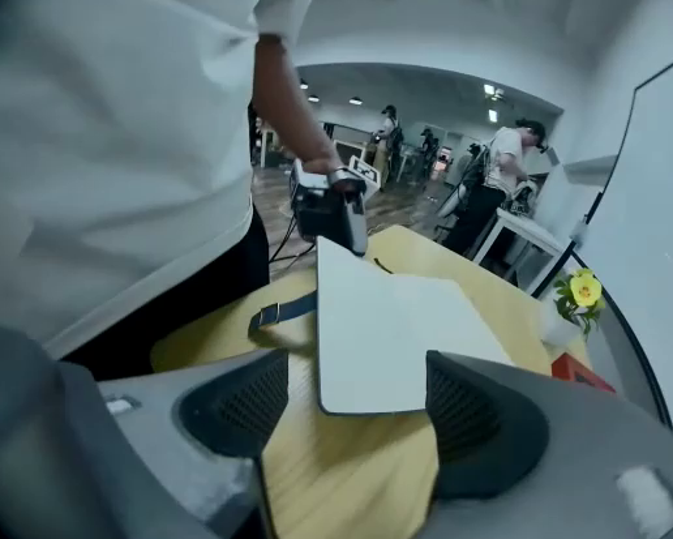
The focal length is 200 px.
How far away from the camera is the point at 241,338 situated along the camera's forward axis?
0.209 metres

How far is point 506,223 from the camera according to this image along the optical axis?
1107mm

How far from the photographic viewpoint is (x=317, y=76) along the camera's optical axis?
3943 millimetres

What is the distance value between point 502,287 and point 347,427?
47.2 cm

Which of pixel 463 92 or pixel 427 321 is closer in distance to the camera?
pixel 427 321

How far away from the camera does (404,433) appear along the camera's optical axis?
0.151 meters

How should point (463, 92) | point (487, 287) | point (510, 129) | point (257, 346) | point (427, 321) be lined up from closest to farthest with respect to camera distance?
point (257, 346)
point (427, 321)
point (487, 287)
point (510, 129)
point (463, 92)

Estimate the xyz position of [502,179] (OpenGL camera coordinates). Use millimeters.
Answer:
(1289, 688, -1147)

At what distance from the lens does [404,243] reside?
1.564 ft

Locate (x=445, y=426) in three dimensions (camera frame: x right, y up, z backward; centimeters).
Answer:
(4.4, -6.7, -6.5)

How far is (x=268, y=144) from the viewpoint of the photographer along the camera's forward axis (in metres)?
3.160

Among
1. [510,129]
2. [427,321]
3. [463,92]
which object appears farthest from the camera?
[463,92]

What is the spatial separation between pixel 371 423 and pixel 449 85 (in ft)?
18.754

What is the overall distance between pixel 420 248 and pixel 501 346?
29.0 centimetres

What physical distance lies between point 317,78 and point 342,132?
2591 mm

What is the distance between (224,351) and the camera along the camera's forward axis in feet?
0.632

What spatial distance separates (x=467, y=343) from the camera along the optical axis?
0.225 m

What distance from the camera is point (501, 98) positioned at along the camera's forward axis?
2.522m

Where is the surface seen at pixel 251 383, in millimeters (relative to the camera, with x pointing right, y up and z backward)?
(-32, -43, -67)

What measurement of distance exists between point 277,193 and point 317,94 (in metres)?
4.174

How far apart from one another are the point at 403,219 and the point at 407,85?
372.0cm

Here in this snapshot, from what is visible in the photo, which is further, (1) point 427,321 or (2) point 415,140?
(2) point 415,140

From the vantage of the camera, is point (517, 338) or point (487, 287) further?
point (487, 287)
